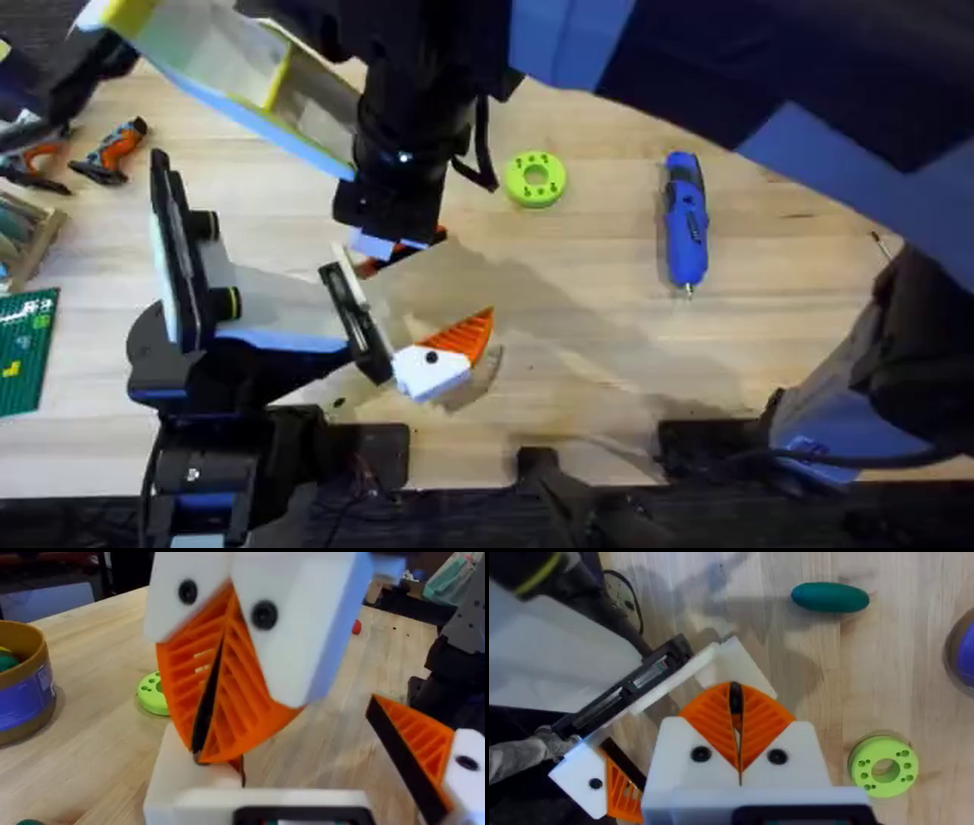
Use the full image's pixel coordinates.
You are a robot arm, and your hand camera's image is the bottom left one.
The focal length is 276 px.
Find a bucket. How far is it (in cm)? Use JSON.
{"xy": [23, 681], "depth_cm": 29.0}
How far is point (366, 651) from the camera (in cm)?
63.4
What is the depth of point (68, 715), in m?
0.37
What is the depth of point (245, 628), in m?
0.13
